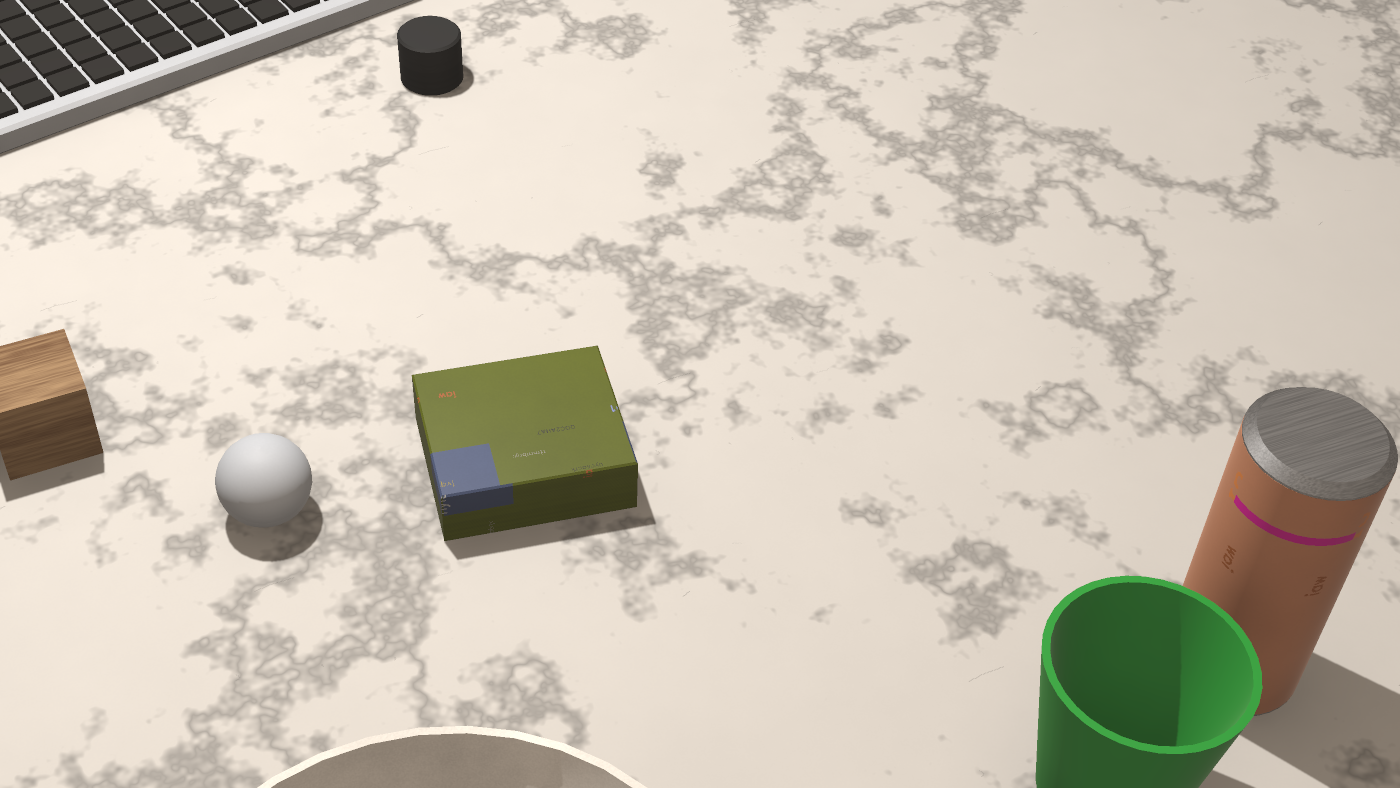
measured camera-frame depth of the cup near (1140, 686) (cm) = 68.8
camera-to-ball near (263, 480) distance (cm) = 73.5
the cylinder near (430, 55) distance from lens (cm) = 95.4
